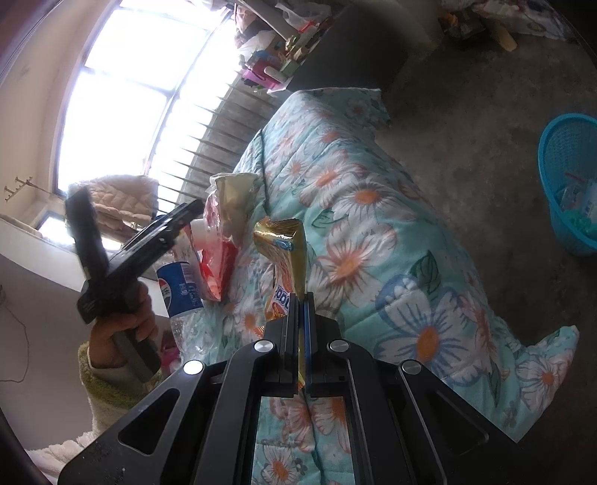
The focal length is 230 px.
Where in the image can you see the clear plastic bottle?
(179, 287)

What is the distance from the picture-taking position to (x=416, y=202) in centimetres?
16.7

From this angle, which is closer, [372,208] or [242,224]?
[372,208]

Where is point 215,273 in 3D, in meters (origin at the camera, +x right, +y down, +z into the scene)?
(-0.119, 0.038, 0.290)

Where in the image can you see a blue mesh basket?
[560, 179]

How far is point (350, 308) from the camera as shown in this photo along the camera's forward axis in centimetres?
14.1

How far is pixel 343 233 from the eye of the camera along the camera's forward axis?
6.60 inches

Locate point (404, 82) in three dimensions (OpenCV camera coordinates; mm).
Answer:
(448, -733, 767)

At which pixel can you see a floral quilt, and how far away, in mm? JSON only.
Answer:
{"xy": [358, 209], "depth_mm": 160}

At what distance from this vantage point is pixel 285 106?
380mm

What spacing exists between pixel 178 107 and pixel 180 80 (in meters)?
0.28

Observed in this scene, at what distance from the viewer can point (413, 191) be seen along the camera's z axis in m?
0.18

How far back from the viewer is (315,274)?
0.18m

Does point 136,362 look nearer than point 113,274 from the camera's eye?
No

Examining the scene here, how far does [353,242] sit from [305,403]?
12.6 centimetres

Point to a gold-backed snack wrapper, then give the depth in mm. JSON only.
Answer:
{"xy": [287, 239], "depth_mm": 113}

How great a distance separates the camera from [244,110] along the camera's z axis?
1856 millimetres

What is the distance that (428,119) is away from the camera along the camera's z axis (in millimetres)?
646

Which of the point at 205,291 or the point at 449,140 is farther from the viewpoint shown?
the point at 449,140

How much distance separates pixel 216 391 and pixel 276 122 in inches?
17.09

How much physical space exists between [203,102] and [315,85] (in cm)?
151.9
